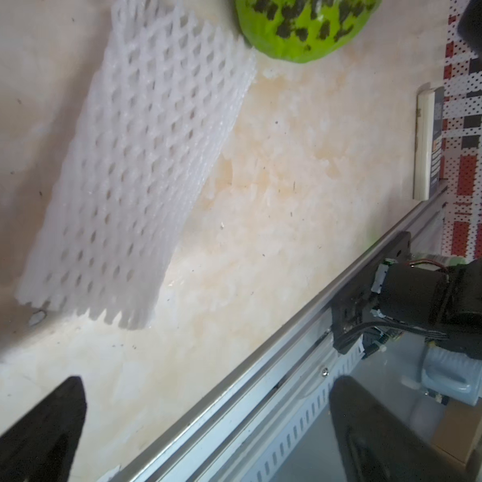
(1) Left or right of the claw is the fruit?
Solution: right
(2) Please report the up or down distance, in the wrist camera image, between the gripper's pointing line and the fruit. [cm] A rough figure will do. Just the number. Positive means up.
Solution: 11
(3) How far ahead of the fingertips, in the direction they point, is the fruit in cm? A rough figure will do. Just the number.
Solution: 10
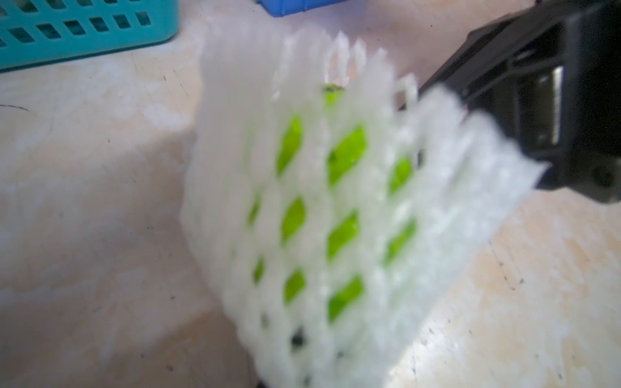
(4) Left or right of the claw is the teal basket at pixel <63, 39>?
Solution: left
(5) Please report the up or down distance, in the wrist camera image, between the gripper's pointing line and the teal basket at pixel <63, 39>. [cm] A rough figure will do. Just the number. Count up as positive.
Solution: 10
(6) How far ahead of the fingertips, in the direction they point, is the teal basket at pixel <63, 39> in cm? A rough figure will do. Just the number.
Solution: 7
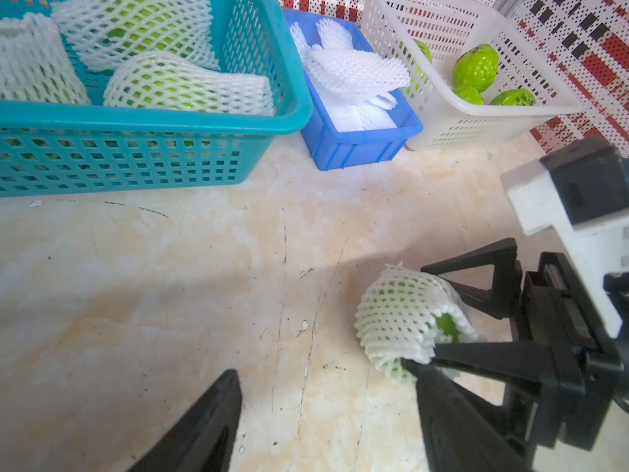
(7) Left or right of the claw is the blue basket at pixel <339, 150>?
Solution: right
(8) Please report the up or down distance, in the wrist camera image, between the gripper's pointing line and the blue basket at pixel <339, 150>. [cm] A rough figure will do. Just the number. Count up as positive.
Solution: 3
(9) How far ahead of the fingertips, in the direction they point, is the blue basket at pixel <339, 150> in cm? A rough figure will do. Just the number.
Solution: 23
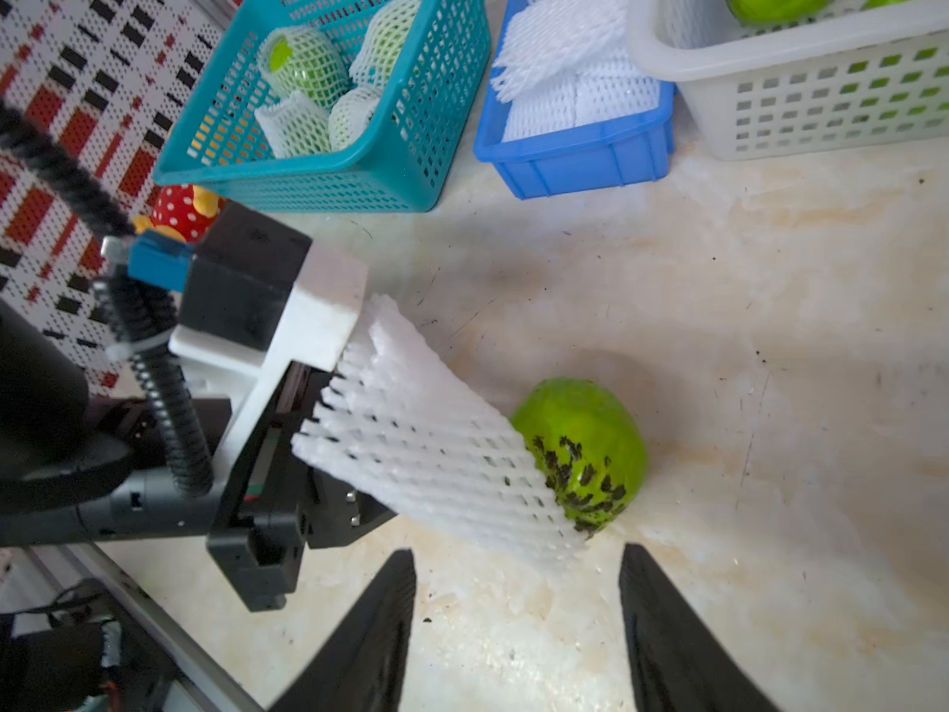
(10) Left or right of the claw is the teal basket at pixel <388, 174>?
Solution: left
(11) Please report the up or down distance, in the wrist camera image, between the gripper's pointing line and the teal basket. [cm] A rough figure will do. Just the number. Use signs: + is up.
Solution: 6
(12) How far ahead of the fingertips, in the direction they point, is the teal basket in cm? A rough figure will do. Just the number.
Solution: 27
